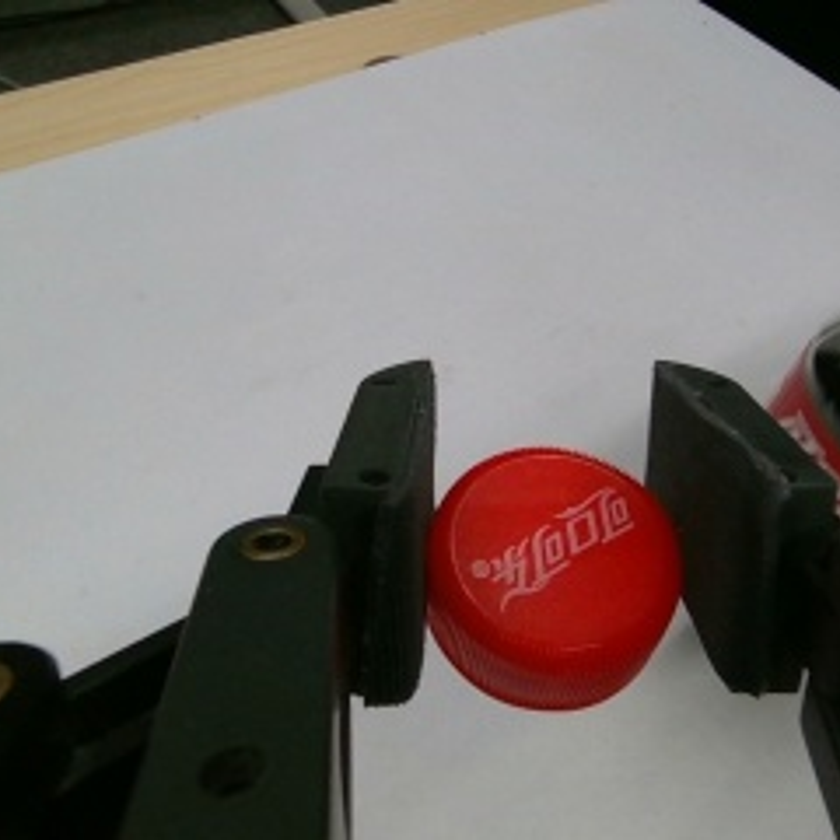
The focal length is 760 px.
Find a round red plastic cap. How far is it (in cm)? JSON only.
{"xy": [551, 572], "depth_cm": 9.1}
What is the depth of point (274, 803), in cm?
4.8
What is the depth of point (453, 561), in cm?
9.1
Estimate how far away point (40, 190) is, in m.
0.355
